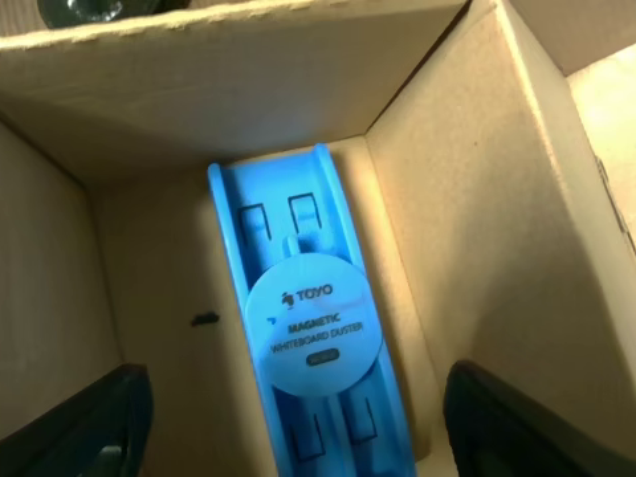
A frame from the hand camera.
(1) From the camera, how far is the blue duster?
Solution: About 16.0 centimeters.
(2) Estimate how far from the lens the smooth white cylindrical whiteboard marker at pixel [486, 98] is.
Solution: No smooth white cylindrical whiteboard marker visible.
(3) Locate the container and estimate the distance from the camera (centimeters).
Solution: [21, 199], 11.3 centimeters
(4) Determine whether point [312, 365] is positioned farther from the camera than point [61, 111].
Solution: Yes.
